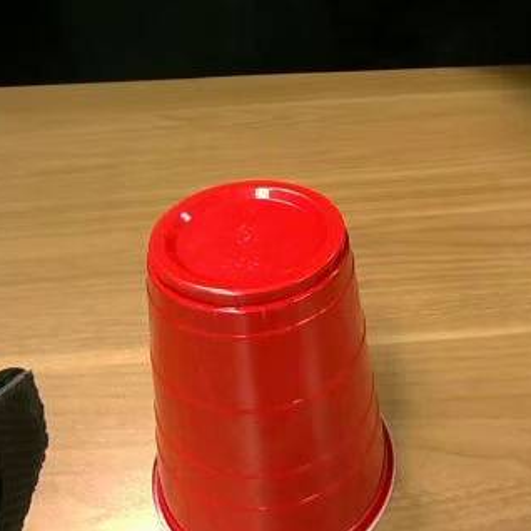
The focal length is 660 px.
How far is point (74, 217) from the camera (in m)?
0.41
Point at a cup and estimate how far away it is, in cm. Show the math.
Location: (274, 470)
Endpoints: (154, 385), (372, 378)
Apparent size = sqrt((372 - 154)**2 + (385 - 378)**2) = 218 px
Physical size ~ 7.1 cm
Depth = focal length * physical size / apparent size = 660 * 7.1 / 218 = 21.5 cm
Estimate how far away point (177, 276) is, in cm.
18.3
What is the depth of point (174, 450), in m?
0.21
